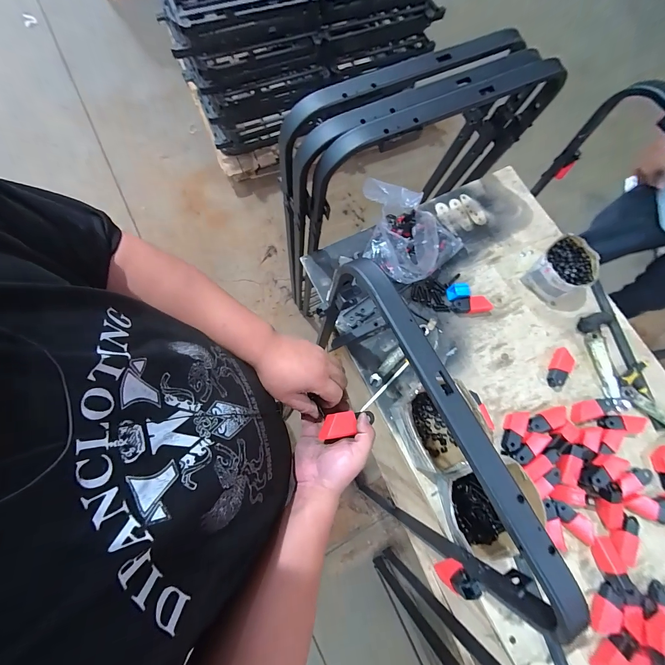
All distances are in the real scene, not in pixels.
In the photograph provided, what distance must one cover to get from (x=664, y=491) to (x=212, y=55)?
192.7 centimetres

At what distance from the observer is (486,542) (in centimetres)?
55.4

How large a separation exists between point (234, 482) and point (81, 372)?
15.7 centimetres

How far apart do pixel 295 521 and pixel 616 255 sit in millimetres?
1332

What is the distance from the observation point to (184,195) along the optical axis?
1.796 m

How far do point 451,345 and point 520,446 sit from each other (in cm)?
24.5

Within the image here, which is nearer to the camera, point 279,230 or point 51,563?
point 51,563

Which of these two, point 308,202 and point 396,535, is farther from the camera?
point 396,535

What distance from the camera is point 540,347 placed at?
2.334 ft

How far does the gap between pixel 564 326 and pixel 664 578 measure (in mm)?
532

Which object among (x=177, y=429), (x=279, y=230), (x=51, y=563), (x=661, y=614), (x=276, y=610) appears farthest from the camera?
(x=279, y=230)

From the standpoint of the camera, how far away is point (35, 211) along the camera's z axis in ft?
0.860

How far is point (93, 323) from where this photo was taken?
0.751 feet

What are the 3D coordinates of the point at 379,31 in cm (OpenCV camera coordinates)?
(20.9, -132.7, 135.4)

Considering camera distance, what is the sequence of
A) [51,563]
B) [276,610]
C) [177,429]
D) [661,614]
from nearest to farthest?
[51,563], [177,429], [276,610], [661,614]

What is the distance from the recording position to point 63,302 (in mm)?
214

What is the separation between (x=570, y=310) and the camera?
0.737 metres

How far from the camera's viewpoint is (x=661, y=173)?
2.703 feet

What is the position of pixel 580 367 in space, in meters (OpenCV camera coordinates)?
(0.573, 0.081, 0.708)

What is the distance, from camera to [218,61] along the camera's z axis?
4.065 feet

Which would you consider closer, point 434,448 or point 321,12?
point 434,448

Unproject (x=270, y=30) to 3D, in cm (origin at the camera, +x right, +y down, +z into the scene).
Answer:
(-24.4, -118.9, 120.7)

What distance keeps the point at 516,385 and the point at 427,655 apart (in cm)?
136.4
